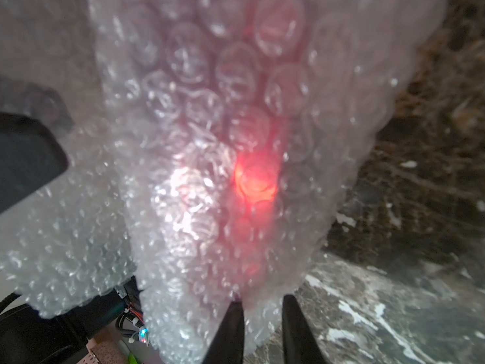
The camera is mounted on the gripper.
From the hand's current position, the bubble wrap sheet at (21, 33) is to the left.
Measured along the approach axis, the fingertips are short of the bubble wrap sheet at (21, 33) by 0.6 inches.
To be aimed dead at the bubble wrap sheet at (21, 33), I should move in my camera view up.
